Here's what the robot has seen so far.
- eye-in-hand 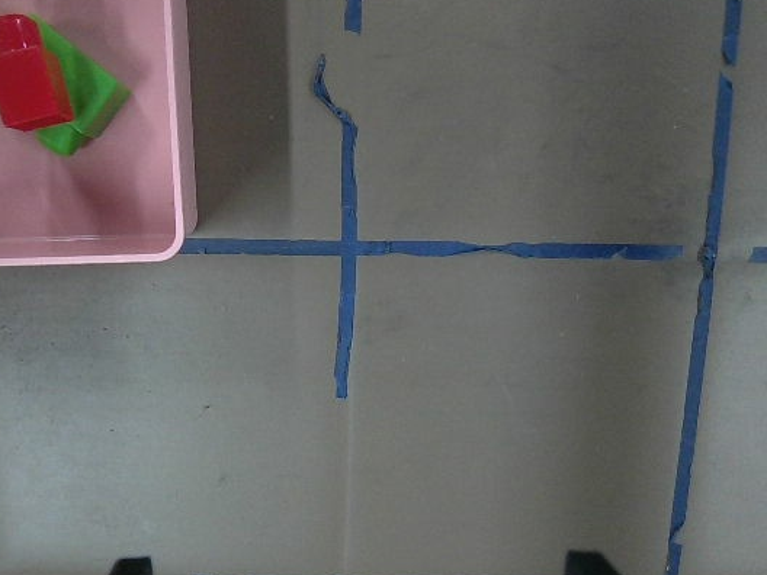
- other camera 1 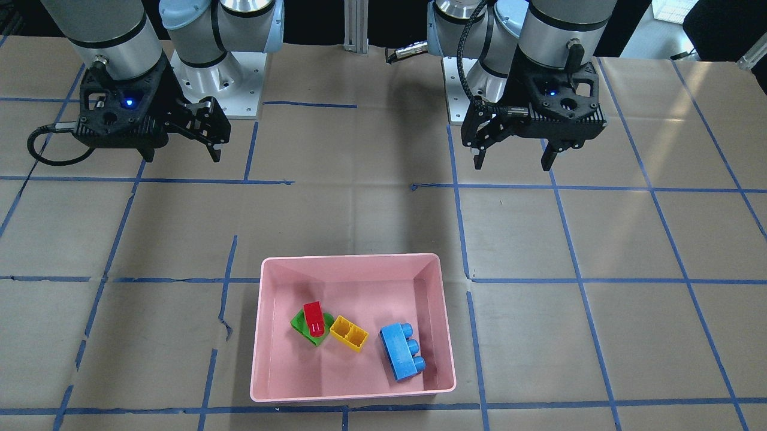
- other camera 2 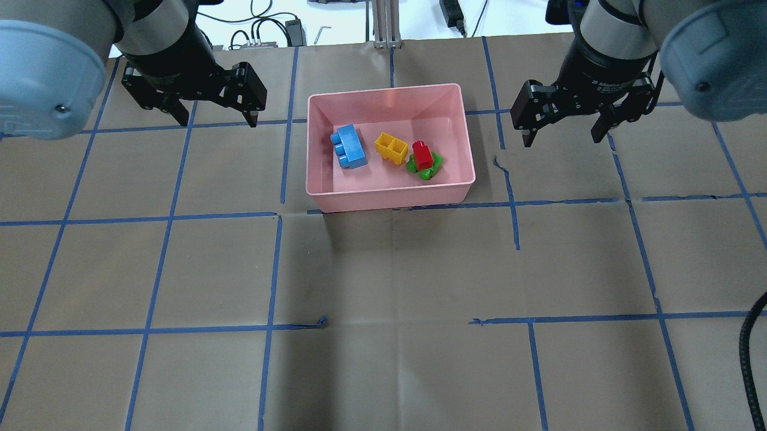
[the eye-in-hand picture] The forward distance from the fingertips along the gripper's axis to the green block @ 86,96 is 25.8 centimetres.
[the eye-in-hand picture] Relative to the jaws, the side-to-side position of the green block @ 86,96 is 14.2 centimetres to the left.
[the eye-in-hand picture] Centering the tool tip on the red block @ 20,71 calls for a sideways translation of 16.7 centimetres to the left.
